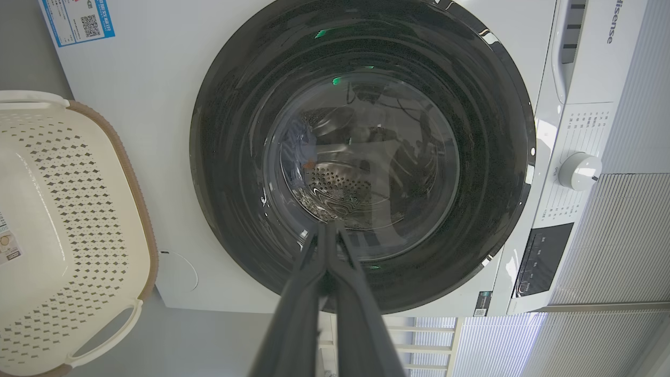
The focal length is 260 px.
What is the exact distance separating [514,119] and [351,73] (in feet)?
0.667

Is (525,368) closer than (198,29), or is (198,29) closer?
(198,29)

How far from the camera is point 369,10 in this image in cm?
27.7

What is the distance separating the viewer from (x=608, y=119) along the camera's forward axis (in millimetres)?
323

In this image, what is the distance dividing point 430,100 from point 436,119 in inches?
1.20

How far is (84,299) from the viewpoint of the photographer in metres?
0.343

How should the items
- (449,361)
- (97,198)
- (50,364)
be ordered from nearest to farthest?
(50,364)
(97,198)
(449,361)

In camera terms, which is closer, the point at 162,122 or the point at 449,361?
the point at 162,122

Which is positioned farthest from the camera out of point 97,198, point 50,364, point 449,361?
point 449,361

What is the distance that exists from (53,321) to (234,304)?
10.41 inches

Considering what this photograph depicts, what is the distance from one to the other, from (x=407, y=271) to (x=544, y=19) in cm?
37.0

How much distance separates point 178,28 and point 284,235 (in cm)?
31.9

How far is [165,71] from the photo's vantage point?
33.7cm

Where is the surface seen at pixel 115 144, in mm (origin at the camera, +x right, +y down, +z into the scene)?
(-284, -57, 326)

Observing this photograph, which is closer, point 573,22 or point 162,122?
point 573,22

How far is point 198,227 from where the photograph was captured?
0.438 m

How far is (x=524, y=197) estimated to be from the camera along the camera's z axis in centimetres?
33.0

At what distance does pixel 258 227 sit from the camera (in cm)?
39.5

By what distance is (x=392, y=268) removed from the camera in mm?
418

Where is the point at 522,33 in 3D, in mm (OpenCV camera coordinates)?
(216, -179, 287)

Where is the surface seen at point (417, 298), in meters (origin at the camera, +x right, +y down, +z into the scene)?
(0.130, 0.174, 0.412)

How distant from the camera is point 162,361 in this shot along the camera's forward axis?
1.820ft

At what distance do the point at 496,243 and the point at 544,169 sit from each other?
124 millimetres
